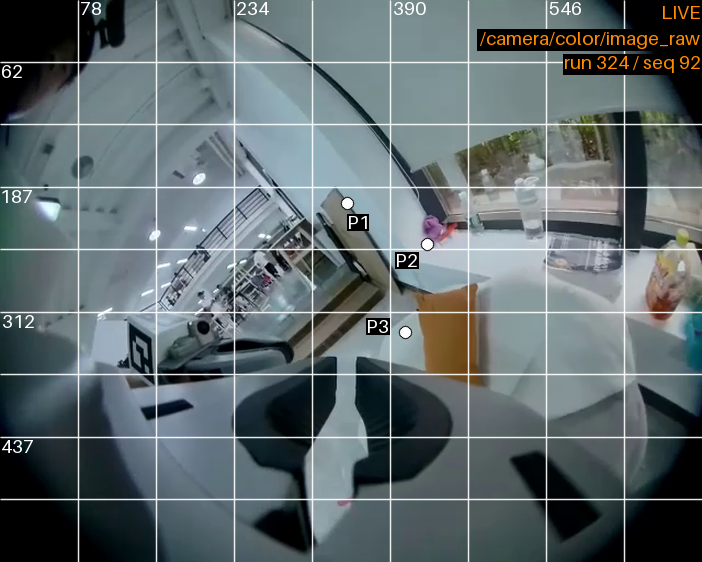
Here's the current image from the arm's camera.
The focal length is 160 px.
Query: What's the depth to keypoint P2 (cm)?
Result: 91.2 centimeters
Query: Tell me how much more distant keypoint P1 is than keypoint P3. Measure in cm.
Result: 45.7 centimeters
